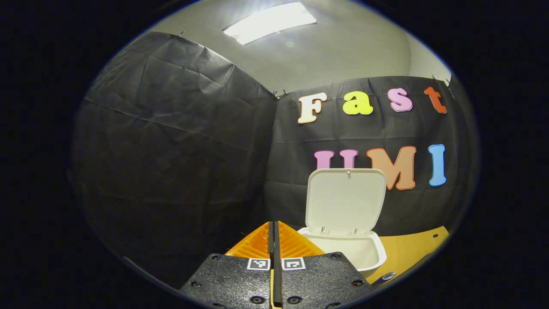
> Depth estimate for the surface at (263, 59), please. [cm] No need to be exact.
around 152 centimetres
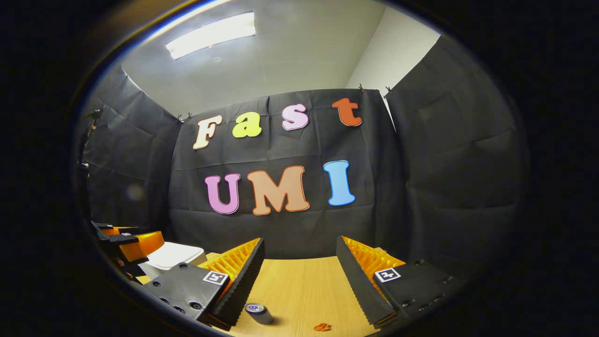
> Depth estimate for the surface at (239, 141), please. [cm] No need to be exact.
around 101 centimetres
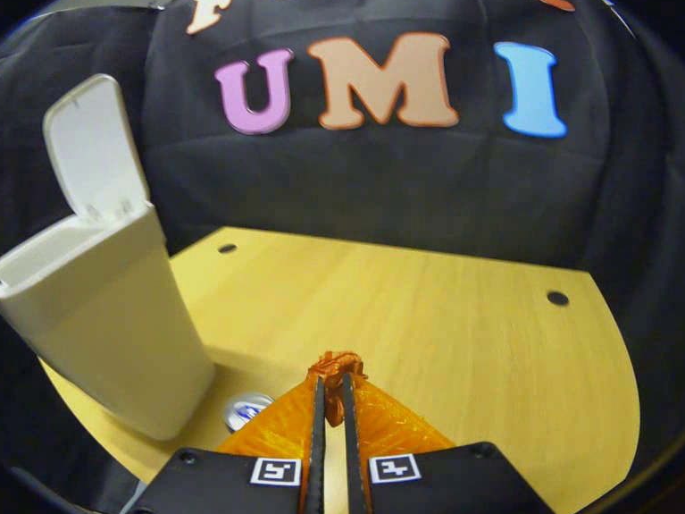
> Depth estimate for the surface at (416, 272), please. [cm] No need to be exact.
around 60 centimetres
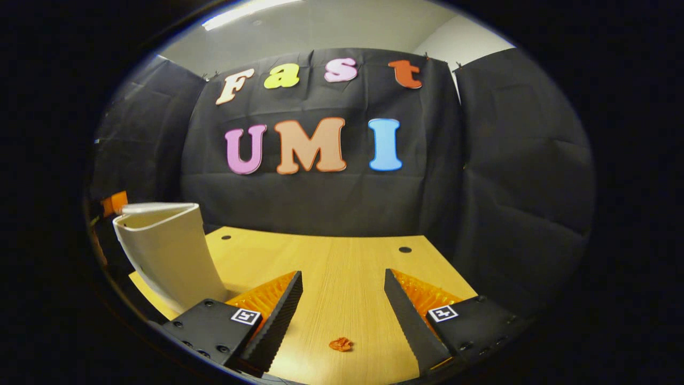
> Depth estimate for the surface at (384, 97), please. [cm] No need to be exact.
around 74 centimetres
